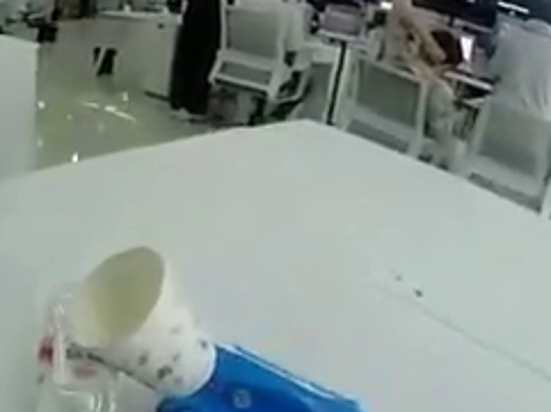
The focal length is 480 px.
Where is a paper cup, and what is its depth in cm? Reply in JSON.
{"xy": [131, 321], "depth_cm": 25.9}
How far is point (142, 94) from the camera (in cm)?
441.7
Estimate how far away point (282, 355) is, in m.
0.400
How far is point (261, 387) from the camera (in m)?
0.320
